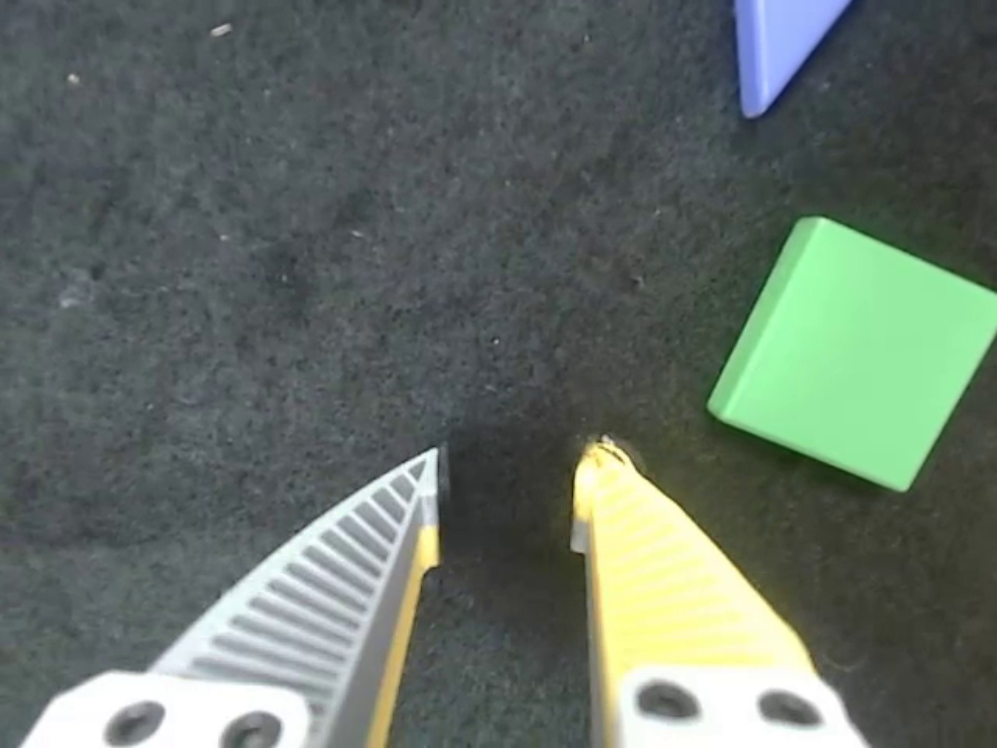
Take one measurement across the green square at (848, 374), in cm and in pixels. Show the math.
Actual size ≈ 3.9 cm
Edge pixels: (813, 456), (903, 251)
Apparent size = sqrt((903 - 813)^2 + (456 - 251)^2) = 224 px
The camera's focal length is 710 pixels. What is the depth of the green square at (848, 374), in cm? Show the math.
Depth = focal length * actual size / apparent size = 710 * 3.9 / 224 = 12.4 cm
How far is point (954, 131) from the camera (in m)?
0.125
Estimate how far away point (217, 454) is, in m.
0.145
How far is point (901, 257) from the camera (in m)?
0.122
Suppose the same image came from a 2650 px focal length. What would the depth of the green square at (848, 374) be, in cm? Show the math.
Depth = focal length * actual size / apparent size = 2650 * 3.9 / 224 = 46.1 cm
